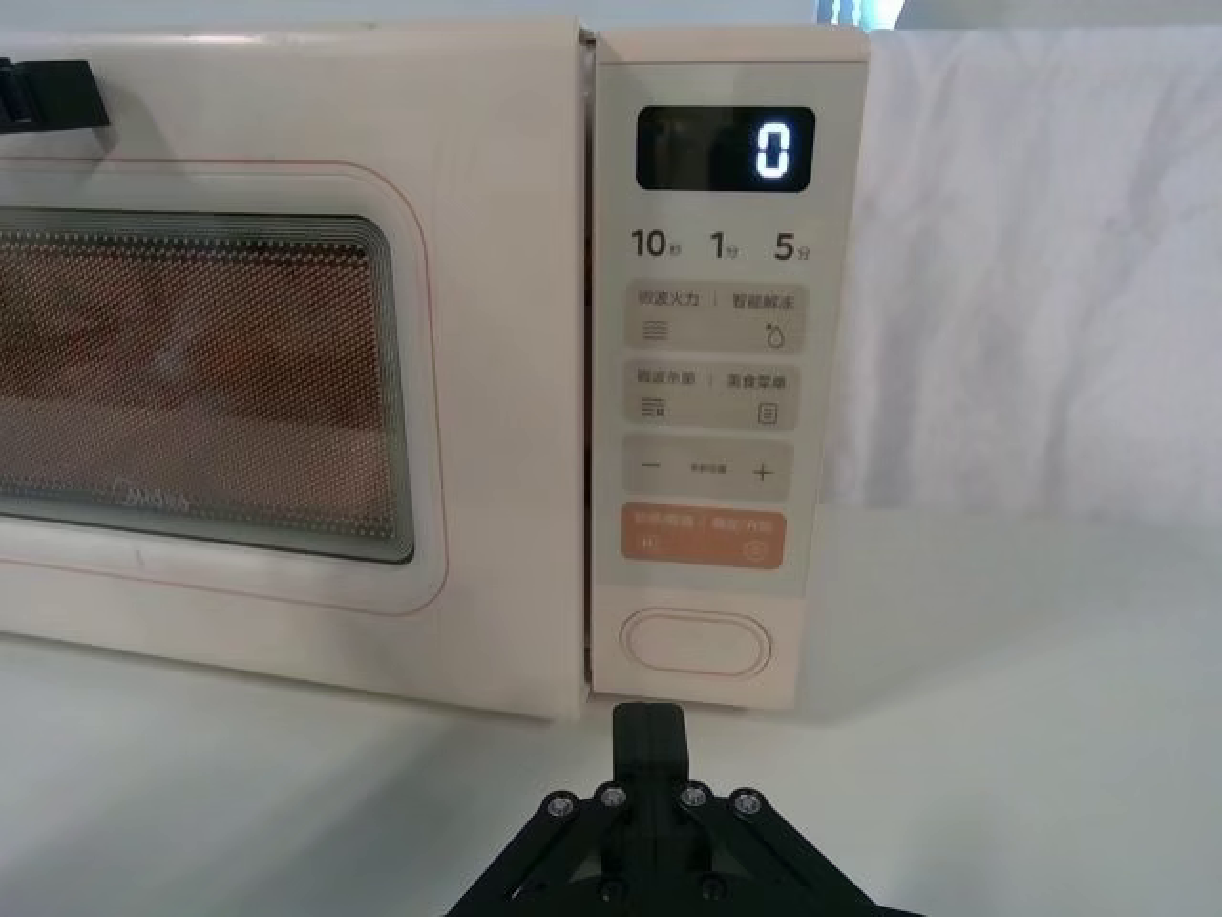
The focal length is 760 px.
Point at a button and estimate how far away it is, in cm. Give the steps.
Location: (697, 644)
Endpoints: (620, 636), (771, 649)
Span in pixels = sqrt((771 - 620)^2 + (649 - 636)^2) = 152 px
True span: about 5.8 cm
Distance from the camera = focal length * true span / span in pixels = 760 * 5.8 / 152 = 29.0 cm
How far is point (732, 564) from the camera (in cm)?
27.6
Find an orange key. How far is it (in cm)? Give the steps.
Location: (707, 537)
Endpoints: (622, 530), (784, 540)
Span in pixels = sqrt((784 - 622)^2 + (540 - 530)^2) = 162 px
True span: about 5.9 cm
Distance from the camera = focal length * true span / span in pixels = 760 * 5.9 / 162 = 27.7 cm
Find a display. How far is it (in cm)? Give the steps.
Location: (726, 146)
Endpoints: (636, 149), (812, 149)
Span in pixels = 812 - 636 = 176 px
True span: about 5.3 cm
Distance from the camera = focal length * true span / span in pixels = 760 * 5.3 / 176 = 22.9 cm
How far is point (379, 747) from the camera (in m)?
0.294
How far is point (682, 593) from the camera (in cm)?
28.4
